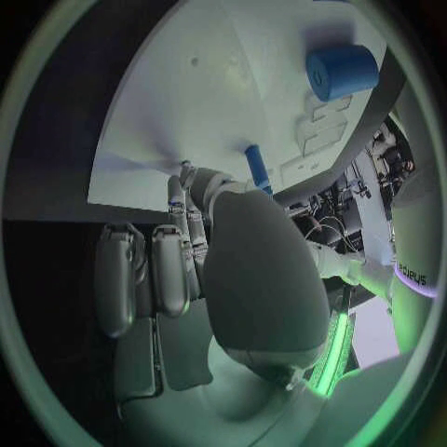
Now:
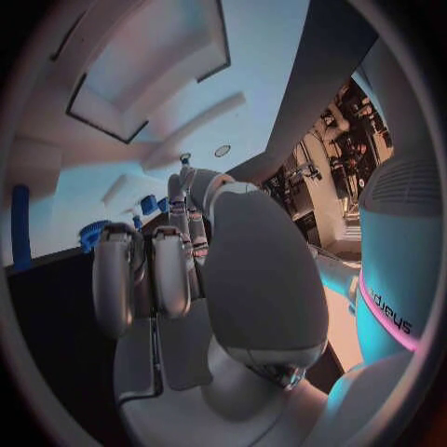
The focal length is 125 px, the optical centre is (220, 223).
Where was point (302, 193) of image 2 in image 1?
[351, 210]
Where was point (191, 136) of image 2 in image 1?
[308, 158]
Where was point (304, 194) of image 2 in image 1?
[352, 211]
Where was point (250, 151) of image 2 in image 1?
[322, 168]
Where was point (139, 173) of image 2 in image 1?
[277, 170]
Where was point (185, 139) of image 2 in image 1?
[306, 159]
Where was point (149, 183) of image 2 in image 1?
[275, 178]
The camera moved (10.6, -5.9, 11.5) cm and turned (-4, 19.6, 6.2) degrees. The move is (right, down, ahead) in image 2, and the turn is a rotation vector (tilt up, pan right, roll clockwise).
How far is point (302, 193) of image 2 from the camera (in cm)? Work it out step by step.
Same point in image 1: (351, 210)
Lens distortion: too large to triangulate
Depth by eye ≈ 137.5 cm
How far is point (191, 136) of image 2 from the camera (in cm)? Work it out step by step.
Same point in image 1: (308, 158)
Lens distortion: too large to triangulate
Depth by eye ≈ 10.1 cm
